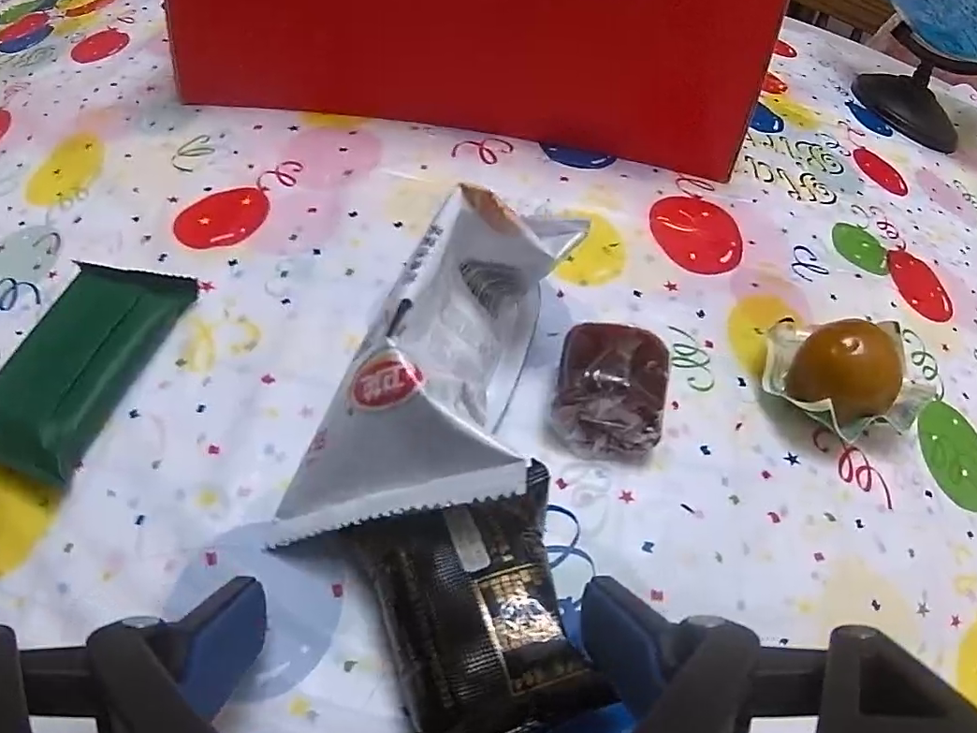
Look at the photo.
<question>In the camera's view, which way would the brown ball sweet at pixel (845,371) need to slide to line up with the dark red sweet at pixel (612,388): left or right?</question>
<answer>Left.</answer>
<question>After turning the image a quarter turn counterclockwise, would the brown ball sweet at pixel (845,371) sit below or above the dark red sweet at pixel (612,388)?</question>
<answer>Above.</answer>
